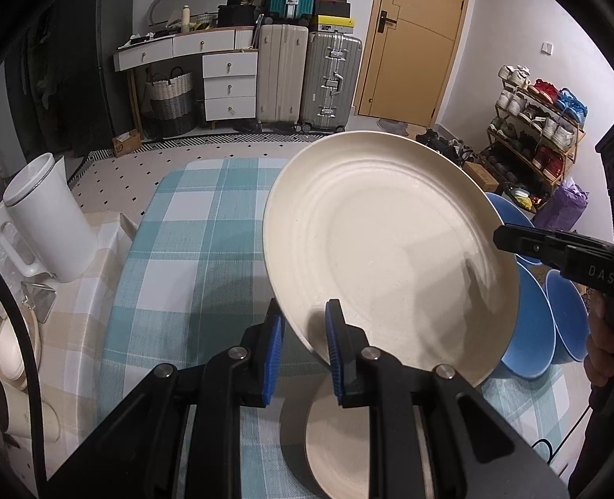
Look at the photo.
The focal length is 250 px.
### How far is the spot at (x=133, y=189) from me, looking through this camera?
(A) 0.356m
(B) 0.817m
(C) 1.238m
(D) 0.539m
(C)

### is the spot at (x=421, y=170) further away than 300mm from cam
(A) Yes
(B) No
(B)

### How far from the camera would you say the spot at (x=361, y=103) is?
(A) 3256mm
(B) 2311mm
(B)

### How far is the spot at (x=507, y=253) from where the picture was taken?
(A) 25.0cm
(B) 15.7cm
(B)

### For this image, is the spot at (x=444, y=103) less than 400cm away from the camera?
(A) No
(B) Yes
(B)

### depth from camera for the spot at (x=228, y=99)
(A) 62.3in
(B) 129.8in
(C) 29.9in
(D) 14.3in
(A)

